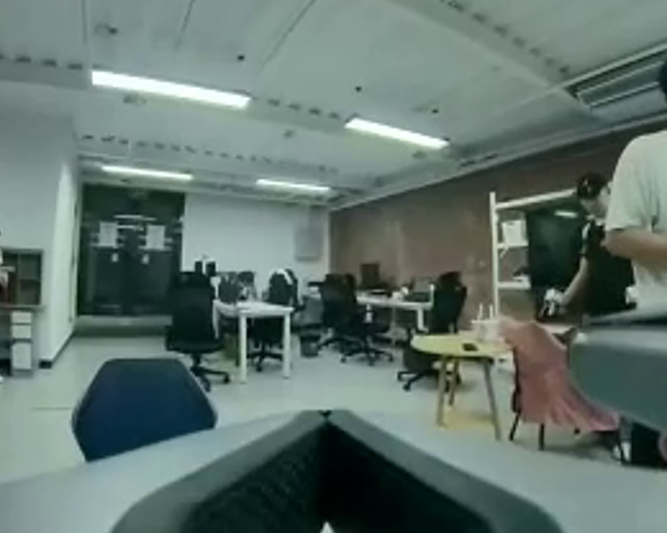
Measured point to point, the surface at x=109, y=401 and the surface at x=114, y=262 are 4.52 m apart.
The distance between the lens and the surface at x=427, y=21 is 2.05 m.
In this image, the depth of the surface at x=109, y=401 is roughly 1.08 m.
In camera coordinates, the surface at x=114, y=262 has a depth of 4.92 m.
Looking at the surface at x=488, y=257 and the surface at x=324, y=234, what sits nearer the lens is the surface at x=488, y=257.
